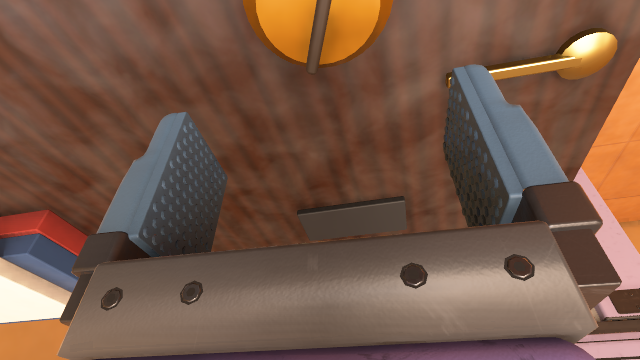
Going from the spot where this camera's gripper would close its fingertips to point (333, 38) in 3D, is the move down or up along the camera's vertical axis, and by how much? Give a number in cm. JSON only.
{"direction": "up", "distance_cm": 4.7}

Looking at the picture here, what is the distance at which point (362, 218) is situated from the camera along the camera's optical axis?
38.7cm

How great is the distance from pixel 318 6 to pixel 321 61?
0.147ft

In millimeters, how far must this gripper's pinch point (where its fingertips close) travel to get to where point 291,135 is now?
173

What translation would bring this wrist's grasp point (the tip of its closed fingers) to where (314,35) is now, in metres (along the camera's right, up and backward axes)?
(-0.003, 0.037, -0.001)

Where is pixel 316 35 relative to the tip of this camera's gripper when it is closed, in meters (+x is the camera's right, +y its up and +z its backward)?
(-0.002, 0.037, -0.001)

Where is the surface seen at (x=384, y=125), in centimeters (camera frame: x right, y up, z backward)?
(5.5, 4.7, -29.1)

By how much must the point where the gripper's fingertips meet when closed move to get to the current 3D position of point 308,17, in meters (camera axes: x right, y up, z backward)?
(-0.006, 0.053, -0.021)

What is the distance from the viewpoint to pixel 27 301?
404 millimetres

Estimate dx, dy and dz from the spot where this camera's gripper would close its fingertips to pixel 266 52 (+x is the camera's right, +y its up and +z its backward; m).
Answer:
(-0.038, 0.071, -0.109)

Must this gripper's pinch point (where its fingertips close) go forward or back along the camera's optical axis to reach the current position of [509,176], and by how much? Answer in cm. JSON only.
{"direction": "back", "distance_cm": 5.1}

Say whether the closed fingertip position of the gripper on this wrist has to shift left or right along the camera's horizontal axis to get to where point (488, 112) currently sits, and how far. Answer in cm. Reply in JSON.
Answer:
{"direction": "right", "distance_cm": 4.5}

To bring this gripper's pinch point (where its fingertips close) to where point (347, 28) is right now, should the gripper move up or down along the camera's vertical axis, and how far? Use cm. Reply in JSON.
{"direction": "up", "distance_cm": 5.0}

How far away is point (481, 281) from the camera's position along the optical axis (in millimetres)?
58

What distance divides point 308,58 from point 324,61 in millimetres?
31

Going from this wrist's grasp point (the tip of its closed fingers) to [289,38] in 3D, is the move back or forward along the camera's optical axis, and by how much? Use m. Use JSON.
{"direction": "forward", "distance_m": 0.029}

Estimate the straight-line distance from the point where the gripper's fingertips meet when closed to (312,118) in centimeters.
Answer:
15.9

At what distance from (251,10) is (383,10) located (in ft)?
0.19

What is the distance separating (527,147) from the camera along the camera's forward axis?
0.08 metres

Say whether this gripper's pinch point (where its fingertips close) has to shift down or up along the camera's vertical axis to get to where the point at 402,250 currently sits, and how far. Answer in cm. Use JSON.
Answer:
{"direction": "down", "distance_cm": 3.2}
